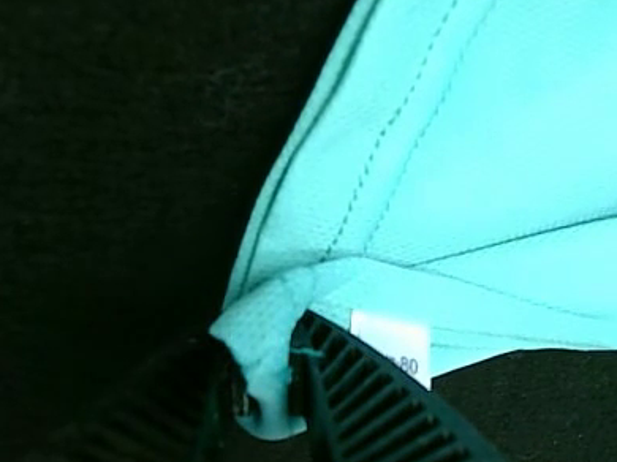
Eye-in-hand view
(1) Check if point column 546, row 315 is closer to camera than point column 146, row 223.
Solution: no
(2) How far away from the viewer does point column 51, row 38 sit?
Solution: 12.0 cm
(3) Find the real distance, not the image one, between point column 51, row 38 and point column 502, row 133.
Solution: 8.1 cm
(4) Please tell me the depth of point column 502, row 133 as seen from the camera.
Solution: 13.4 cm
